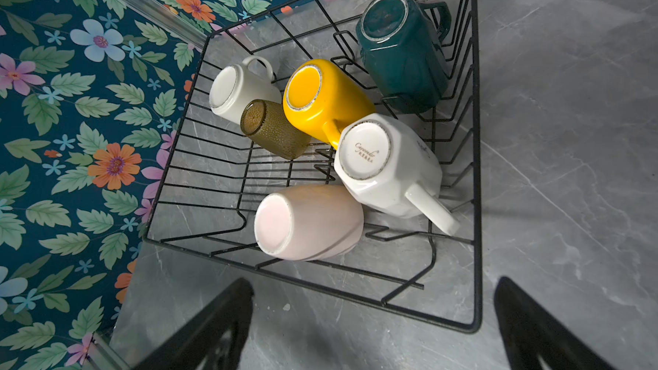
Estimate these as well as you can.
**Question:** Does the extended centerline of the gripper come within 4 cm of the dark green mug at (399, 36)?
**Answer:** No.

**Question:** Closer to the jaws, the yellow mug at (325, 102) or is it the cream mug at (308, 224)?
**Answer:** The cream mug.

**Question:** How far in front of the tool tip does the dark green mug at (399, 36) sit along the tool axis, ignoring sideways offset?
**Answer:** Approximately 17.0 cm.

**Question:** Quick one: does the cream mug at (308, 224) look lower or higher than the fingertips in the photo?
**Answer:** Higher.

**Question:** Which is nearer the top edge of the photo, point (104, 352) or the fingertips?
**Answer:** The fingertips.

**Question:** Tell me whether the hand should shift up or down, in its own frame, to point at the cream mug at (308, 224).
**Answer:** Down.

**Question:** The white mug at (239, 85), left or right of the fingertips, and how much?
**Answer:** Left 19.5 cm.

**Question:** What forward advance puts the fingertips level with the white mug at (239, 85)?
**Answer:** Approximately 31.5 cm.

